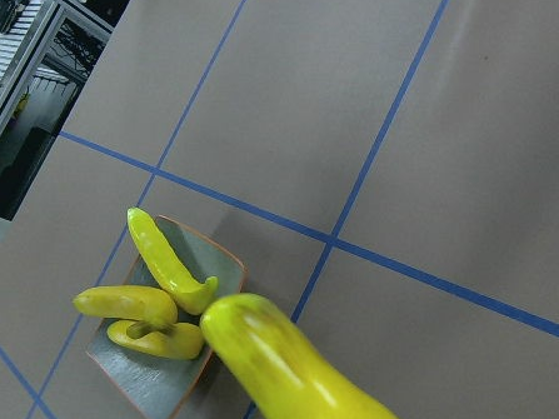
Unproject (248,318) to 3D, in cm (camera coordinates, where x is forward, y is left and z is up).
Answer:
(29.0, 1.6, -5.5)

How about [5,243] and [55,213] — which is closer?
[55,213]

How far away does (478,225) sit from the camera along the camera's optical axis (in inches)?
21.60

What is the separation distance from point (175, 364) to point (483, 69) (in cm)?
47.6

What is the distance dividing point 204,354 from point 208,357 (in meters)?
0.01

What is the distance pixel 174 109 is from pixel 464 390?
26.83 inches

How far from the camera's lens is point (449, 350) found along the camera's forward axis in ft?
1.71

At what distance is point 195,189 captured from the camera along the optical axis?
34.12 inches

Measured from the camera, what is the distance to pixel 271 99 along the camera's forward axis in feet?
2.72

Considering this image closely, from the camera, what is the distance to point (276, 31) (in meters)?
0.88

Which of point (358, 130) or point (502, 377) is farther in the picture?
point (358, 130)

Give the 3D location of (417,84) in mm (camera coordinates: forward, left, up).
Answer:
(666, -160, 146)

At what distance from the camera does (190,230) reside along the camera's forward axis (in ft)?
2.43

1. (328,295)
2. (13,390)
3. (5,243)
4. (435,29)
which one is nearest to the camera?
(328,295)

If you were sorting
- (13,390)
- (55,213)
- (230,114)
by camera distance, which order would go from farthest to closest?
(55,213) > (13,390) > (230,114)

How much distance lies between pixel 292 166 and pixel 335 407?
22.78 inches

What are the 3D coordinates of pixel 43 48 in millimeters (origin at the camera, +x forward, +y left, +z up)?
(1758, 693, 475)

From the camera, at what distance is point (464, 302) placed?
52.8 centimetres

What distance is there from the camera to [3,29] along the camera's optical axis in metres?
1.85

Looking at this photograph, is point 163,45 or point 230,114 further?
point 163,45

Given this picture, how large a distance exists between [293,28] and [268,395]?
0.74m

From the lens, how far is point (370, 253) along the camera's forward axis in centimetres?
62.0

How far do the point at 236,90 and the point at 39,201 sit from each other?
0.53 m
